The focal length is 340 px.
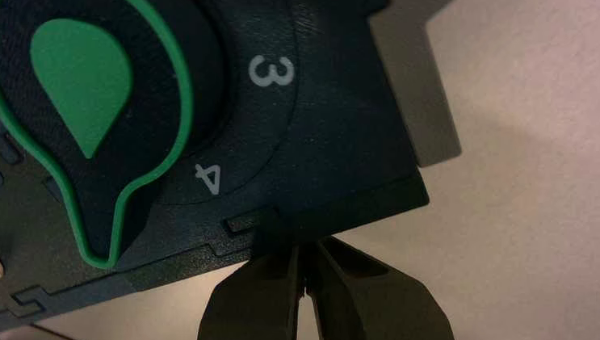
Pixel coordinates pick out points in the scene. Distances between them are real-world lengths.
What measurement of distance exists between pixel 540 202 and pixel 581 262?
0.045 meters

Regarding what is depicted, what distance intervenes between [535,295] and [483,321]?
1.27 inches

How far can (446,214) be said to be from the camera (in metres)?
0.179

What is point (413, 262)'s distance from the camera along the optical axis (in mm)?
194

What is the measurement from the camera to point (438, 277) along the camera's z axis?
0.197 metres

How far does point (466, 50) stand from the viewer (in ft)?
0.481

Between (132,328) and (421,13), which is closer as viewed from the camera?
(421,13)

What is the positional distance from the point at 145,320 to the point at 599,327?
0.953 feet

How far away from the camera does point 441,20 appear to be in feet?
0.470

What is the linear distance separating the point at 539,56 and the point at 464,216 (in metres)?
0.079

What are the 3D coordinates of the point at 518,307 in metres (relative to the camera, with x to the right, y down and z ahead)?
(0.124, 0.079, 0.199)

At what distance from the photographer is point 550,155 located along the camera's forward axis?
0.526ft

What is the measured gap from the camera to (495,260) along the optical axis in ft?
0.616

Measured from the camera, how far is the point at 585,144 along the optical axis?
15.7cm

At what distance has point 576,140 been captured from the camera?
156 mm

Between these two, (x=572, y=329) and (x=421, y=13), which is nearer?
(x=421, y=13)

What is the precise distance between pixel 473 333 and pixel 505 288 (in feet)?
0.129

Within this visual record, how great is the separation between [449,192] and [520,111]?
0.155ft

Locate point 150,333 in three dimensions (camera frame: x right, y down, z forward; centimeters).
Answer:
(-11.7, 12.8, 25.8)

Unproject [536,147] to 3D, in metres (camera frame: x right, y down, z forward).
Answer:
(0.107, -0.010, 0.159)

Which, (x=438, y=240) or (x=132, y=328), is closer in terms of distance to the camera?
(x=438, y=240)
